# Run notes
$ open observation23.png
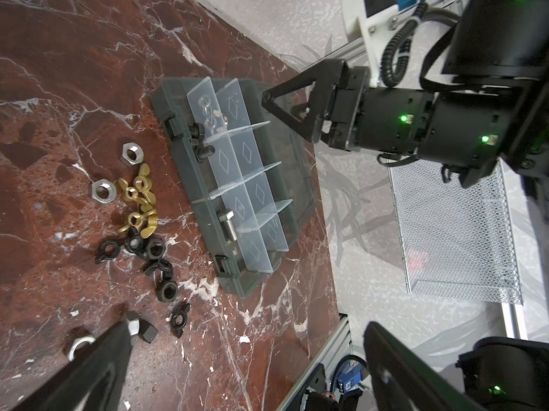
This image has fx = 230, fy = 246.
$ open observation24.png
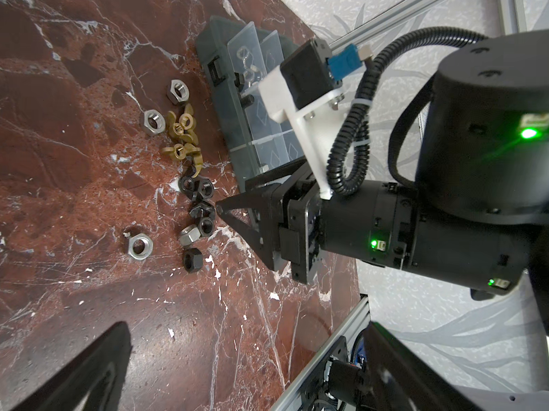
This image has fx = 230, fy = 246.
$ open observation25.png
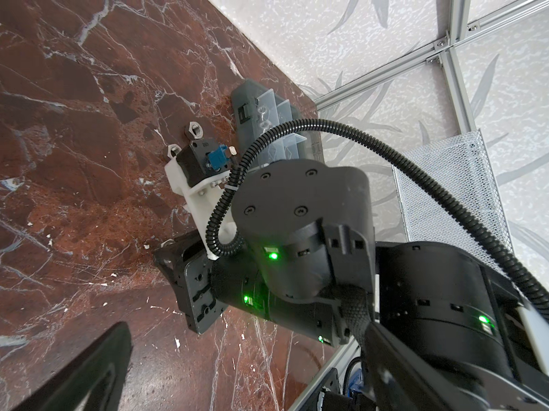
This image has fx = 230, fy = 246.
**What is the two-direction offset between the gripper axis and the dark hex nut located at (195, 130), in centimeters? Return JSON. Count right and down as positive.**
{"right_cm": -7.7, "down_cm": -2.5}

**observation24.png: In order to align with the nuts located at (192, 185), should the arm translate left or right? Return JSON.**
{"result": "left"}

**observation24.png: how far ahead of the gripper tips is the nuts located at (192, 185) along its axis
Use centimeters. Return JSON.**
{"result_cm": 20.4}

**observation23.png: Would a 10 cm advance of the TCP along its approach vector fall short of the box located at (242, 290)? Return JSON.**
{"result": true}

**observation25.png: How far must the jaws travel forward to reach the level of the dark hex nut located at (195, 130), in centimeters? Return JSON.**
{"result_cm": 29.6}

